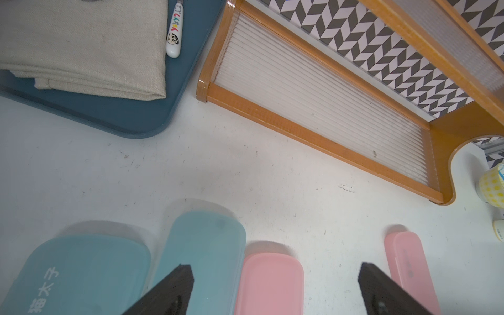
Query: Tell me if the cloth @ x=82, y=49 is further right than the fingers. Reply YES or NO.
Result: NO
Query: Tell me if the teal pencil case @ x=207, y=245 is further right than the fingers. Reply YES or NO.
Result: NO
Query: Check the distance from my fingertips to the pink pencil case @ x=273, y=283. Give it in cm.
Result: approximately 13.4 cm
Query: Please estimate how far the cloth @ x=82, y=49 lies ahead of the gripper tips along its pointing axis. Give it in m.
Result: approximately 0.150 m
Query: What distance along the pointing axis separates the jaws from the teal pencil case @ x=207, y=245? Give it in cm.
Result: approximately 7.0 cm
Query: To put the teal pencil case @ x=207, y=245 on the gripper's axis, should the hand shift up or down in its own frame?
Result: down
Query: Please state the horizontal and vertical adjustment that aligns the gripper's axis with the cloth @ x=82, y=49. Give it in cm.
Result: left: 18.9 cm / up: 10.8 cm
